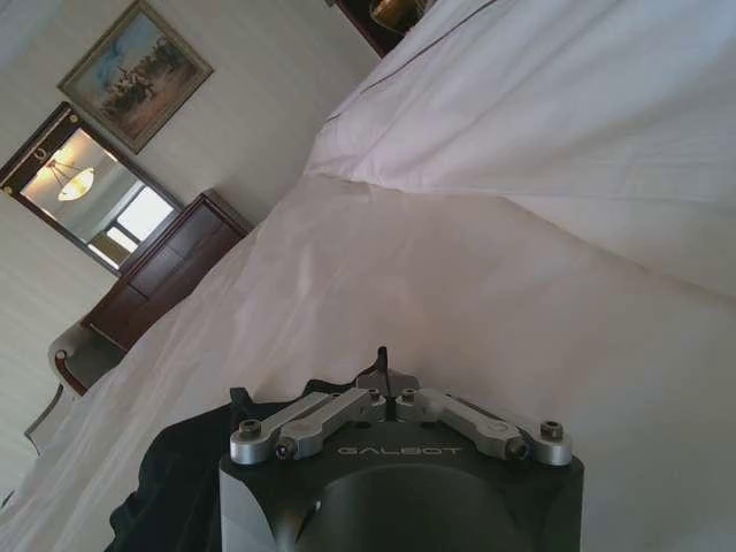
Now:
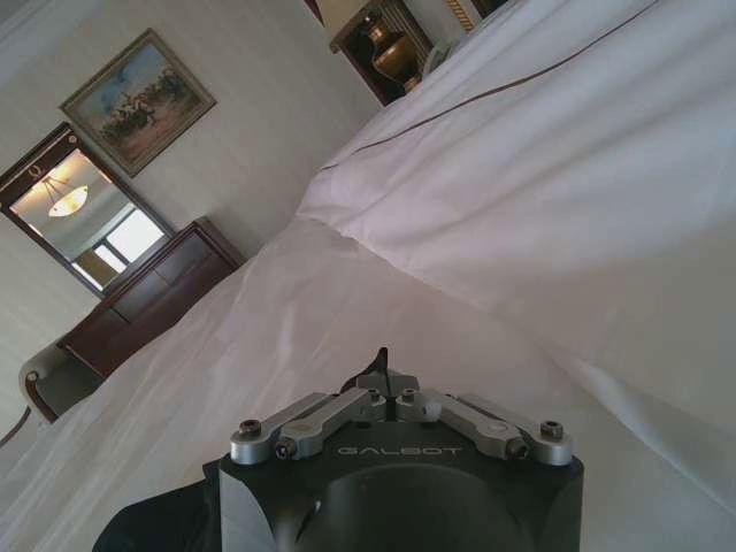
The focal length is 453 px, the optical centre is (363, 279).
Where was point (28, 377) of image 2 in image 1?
[57, 356]
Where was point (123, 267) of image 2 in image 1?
[135, 246]
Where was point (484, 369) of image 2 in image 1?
[503, 258]
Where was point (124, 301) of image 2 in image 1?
[141, 277]
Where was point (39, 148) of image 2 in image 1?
[42, 131]
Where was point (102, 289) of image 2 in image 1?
[119, 267]
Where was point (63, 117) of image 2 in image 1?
[62, 97]
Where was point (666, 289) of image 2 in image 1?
[683, 118]
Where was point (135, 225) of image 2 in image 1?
[143, 205]
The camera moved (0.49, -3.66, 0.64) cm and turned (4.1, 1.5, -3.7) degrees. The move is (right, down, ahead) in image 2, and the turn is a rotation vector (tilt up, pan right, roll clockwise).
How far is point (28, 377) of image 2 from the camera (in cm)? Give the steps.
Same point in image 1: (57, 356)
Lens distortion: small
With the camera's turn undone = (57, 356) rotated by (-4.1, -1.5, 3.7) degrees = (30, 370)
Parallax in y = 370 − 377 = -7 px, too small to triangulate
Estimated depth ≈ 249.5 cm
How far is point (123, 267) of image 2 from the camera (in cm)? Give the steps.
Same point in image 1: (135, 246)
Lens distortion: small
With the camera's turn undone = (135, 246) rotated by (-4.1, -1.5, 3.7) degrees = (122, 263)
Parallax in y = 263 − 267 = -4 px, too small to triangulate
Estimated depth ≈ 315.4 cm
